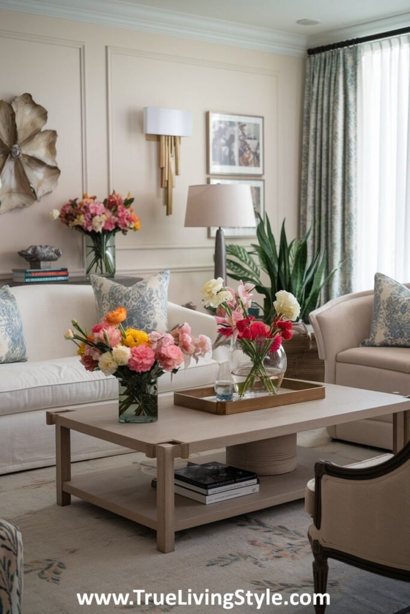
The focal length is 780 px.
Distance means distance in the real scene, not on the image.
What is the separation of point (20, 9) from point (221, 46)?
1679 mm

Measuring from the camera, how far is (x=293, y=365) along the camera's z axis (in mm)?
5000

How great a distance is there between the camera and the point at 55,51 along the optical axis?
5.23 m

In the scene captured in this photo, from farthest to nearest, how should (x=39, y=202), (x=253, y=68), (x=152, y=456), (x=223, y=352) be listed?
1. (x=253, y=68)
2. (x=39, y=202)
3. (x=223, y=352)
4. (x=152, y=456)

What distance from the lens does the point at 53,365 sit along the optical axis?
398 centimetres

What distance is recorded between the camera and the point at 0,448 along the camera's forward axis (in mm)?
3664

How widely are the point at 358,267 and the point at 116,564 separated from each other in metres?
4.11

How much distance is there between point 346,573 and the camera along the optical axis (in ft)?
8.39

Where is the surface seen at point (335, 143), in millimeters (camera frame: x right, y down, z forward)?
(1049, -1312, 6230)

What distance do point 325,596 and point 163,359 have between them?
3.47 feet

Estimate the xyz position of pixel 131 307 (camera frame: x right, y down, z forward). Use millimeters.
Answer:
(-422, 2, 4480)

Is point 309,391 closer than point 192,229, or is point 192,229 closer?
point 309,391

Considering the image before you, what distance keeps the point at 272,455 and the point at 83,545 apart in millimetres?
890

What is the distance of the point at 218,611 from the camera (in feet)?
7.55

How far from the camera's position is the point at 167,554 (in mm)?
2707

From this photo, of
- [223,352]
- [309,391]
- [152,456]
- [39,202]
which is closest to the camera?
[152,456]

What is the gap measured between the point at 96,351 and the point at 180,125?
10.4 feet

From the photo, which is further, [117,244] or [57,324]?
[117,244]

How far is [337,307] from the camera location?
176 inches

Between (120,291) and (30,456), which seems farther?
(120,291)

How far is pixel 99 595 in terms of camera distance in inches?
94.0

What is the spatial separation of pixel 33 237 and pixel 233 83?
2115 mm

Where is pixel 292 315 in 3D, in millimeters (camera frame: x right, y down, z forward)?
(354, 33, 3164)
